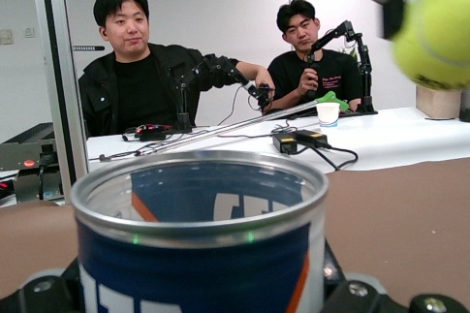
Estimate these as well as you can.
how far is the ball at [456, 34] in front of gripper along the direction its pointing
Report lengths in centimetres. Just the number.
18.0

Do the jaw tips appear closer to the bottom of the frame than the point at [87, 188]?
yes

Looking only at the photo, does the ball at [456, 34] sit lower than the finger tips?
no

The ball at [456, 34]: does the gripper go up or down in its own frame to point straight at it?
up

